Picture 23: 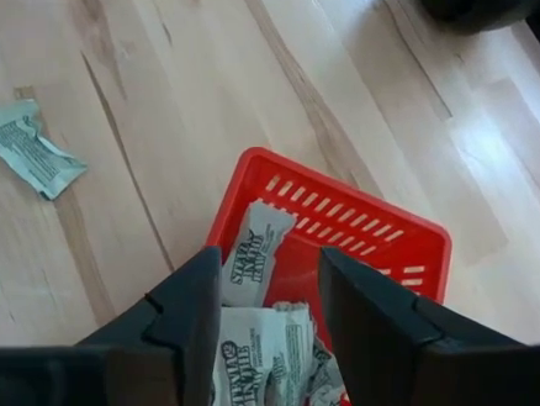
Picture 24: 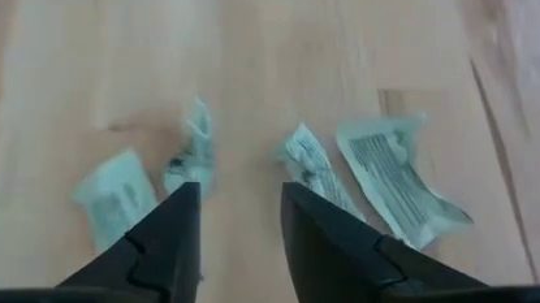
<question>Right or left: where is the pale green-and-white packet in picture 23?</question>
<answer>left</answer>
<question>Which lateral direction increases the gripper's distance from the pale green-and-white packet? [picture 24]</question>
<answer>left</answer>
